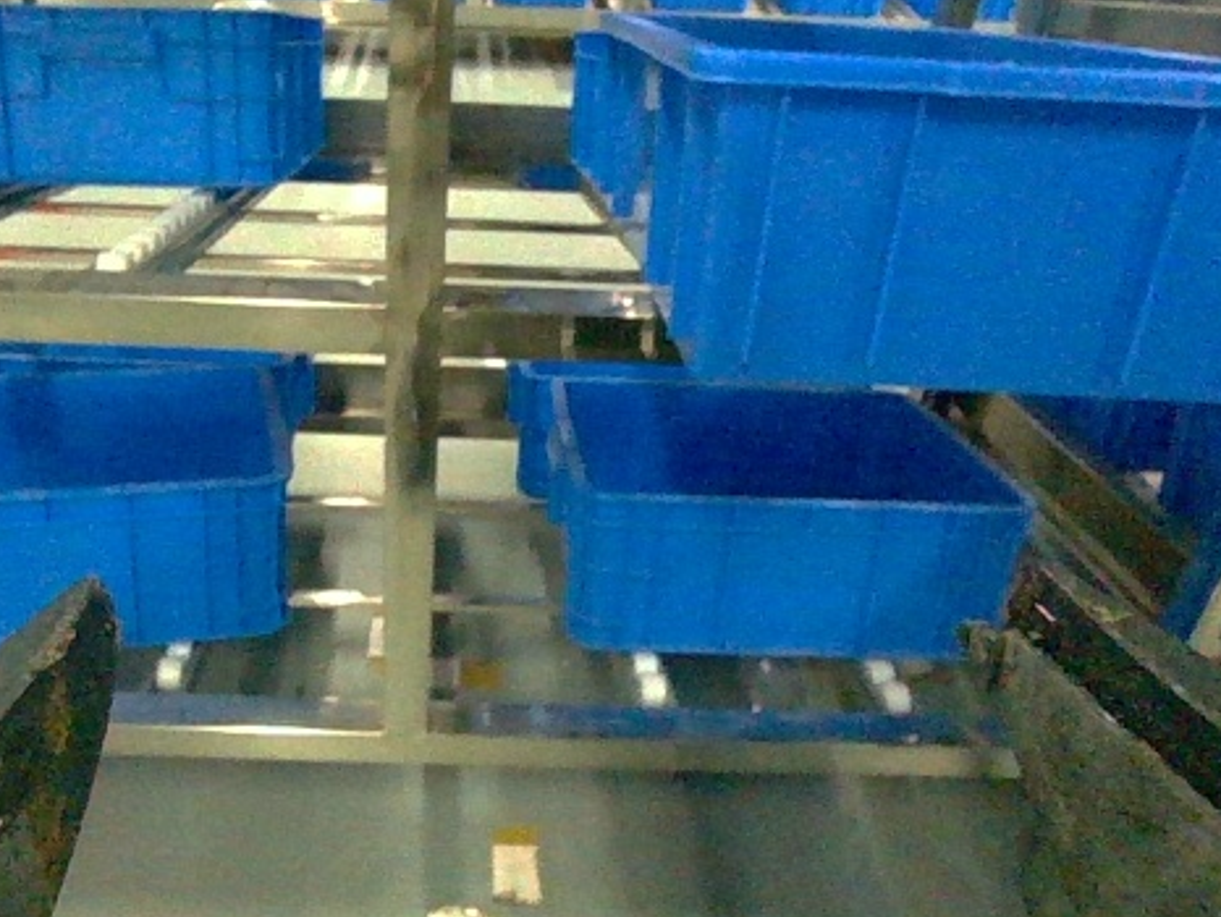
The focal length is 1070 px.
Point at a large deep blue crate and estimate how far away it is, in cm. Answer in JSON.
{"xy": [116, 93], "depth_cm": 95.5}
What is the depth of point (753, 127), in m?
0.520
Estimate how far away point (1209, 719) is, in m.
0.075
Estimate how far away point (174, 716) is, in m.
0.925
